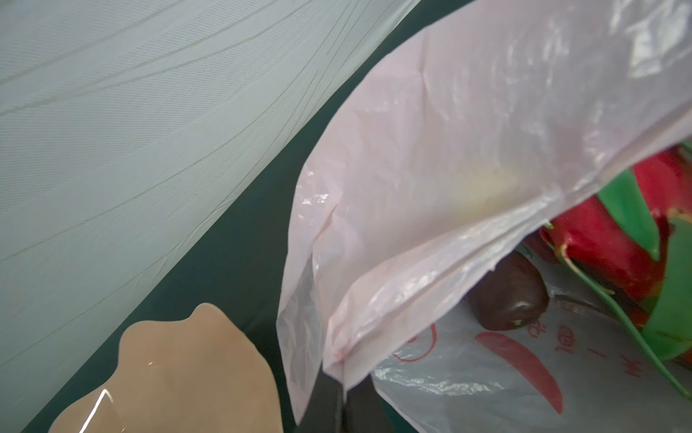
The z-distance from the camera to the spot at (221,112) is 32.6 centimetres.
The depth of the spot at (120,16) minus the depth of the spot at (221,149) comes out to -13.0 centimetres.
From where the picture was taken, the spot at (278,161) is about 39.7 centimetres away.
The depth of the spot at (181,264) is 36.5 centimetres.
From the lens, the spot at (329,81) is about 43.2 centimetres away.
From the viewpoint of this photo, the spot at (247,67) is 32.3 centimetres away.
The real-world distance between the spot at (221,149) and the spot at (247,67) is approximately 11.0 centimetres.
